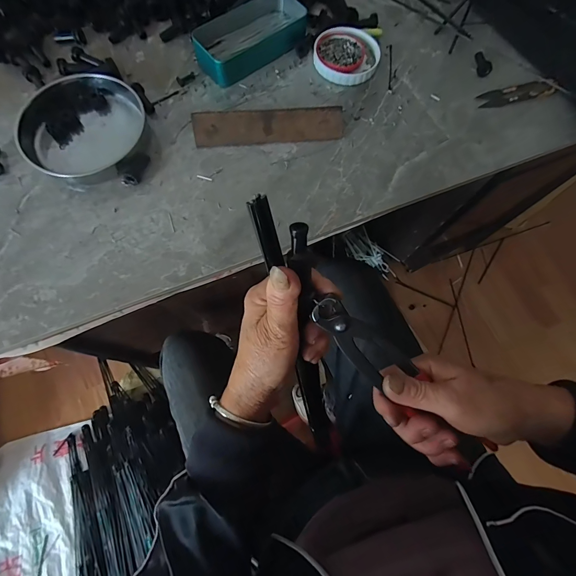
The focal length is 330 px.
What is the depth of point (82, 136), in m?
0.369
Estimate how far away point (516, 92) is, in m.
0.441
